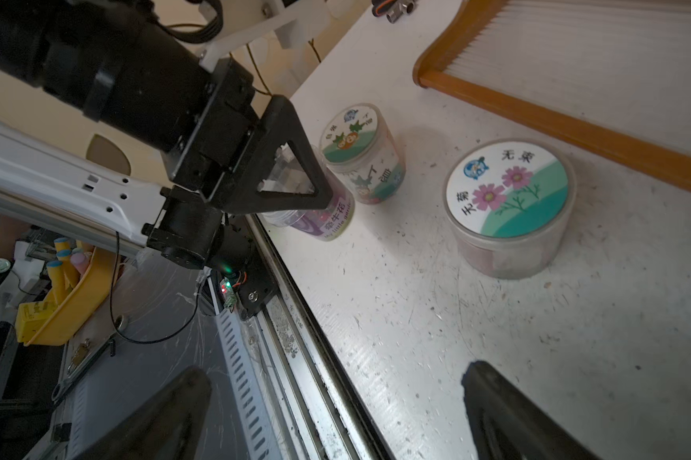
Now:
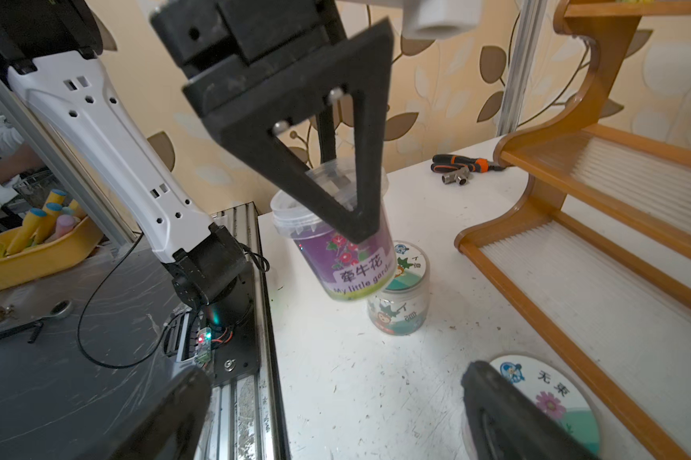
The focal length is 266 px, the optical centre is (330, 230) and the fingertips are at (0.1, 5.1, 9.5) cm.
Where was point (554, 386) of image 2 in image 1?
[519, 158]
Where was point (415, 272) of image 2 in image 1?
[368, 129]
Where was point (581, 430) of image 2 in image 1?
[548, 183]
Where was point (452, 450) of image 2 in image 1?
[455, 267]
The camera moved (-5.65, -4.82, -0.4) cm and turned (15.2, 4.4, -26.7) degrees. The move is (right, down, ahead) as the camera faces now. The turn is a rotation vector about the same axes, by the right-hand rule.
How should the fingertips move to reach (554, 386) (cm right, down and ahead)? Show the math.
Same point in image 1: (519, 158)
Lens distortion: small, but non-square pixels can throw off triangulation
Estimated depth ≈ 21.0 cm
Right of the camera ≈ 17.8 cm
Down from the camera ≈ 11.6 cm
Offset = (right, down, depth) - fingertips = (17.8, 11.6, 21.0) - (0.1, 5.1, 9.5) = (17.7, 6.5, 11.5) cm
Between the fingers? no
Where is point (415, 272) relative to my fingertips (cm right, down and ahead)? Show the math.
Same point in image 1: (368, 129)
Lens distortion: small, but non-square pixels can throw off triangulation
Estimated depth ≈ 31.6 cm
Right of the camera ≈ 10.2 cm
Down from the camera ≈ 4.7 cm
Offset = (right, down, depth) - fingertips = (10.2, 4.7, 31.6) - (0.1, 5.1, 9.5) = (10.1, -0.4, 22.1) cm
Between the fingers? no
